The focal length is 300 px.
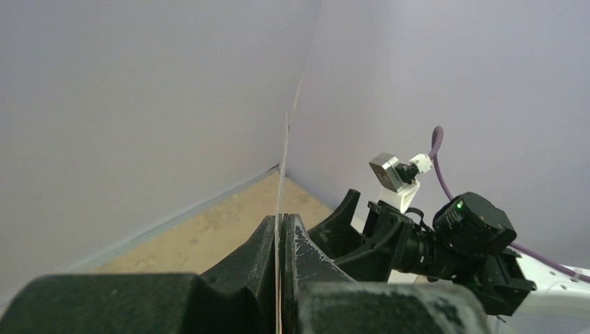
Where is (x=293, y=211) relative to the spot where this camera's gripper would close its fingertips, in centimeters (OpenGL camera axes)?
(-1.2, -10.6, -79.3)

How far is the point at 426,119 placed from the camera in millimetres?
752

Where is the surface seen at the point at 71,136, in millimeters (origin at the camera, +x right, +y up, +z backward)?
(-387, 58, -501)

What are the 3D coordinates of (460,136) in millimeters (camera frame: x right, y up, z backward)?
(390, 80, -718)

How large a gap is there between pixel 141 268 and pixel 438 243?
627mm

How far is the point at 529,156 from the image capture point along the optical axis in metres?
0.647

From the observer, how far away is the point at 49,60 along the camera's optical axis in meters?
0.425

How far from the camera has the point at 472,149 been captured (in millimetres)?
712

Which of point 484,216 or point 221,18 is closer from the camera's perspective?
point 484,216

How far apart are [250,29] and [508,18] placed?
537 mm

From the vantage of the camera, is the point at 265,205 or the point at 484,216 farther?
the point at 265,205

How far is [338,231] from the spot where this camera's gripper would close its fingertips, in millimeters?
275

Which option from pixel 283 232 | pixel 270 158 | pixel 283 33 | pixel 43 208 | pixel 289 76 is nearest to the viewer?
pixel 283 232

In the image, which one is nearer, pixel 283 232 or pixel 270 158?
pixel 283 232

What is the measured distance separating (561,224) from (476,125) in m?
0.281

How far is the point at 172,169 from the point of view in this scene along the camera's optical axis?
724mm

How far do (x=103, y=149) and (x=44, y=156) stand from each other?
89 millimetres

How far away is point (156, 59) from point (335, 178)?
0.634m

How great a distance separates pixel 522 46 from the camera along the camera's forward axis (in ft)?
1.946

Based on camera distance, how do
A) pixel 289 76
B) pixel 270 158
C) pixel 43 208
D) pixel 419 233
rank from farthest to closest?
pixel 270 158 → pixel 289 76 → pixel 43 208 → pixel 419 233

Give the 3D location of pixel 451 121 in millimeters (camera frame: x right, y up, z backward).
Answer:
(367, 117, -719)

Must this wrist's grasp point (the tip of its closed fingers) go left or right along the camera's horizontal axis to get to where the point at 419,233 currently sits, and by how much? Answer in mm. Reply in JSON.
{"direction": "right", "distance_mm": 153}

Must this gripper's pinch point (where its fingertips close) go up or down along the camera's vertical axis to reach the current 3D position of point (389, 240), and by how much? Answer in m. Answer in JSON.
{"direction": "down", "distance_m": 0.047}

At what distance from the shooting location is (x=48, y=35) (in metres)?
0.409

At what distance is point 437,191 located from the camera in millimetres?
800

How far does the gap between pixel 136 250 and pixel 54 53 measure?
1.494 feet

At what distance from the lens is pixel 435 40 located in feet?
2.233
